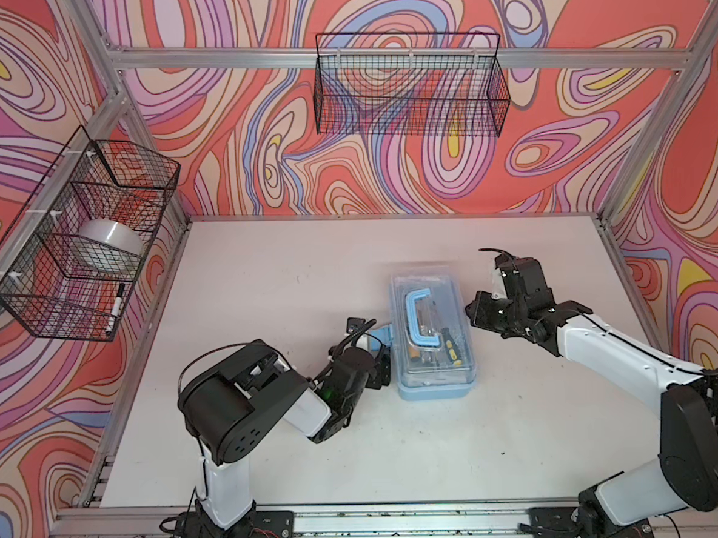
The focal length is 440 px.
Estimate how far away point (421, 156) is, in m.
1.15
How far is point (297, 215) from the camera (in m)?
1.27
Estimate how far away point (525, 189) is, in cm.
122.5
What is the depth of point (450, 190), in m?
1.22
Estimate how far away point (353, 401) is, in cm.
78.2
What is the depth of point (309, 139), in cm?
110.4
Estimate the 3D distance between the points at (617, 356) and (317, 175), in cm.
85.2
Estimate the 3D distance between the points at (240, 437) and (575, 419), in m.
0.68
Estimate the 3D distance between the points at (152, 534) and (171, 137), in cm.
83.7
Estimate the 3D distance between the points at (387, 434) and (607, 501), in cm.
38.3
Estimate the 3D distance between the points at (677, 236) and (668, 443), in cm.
67.9
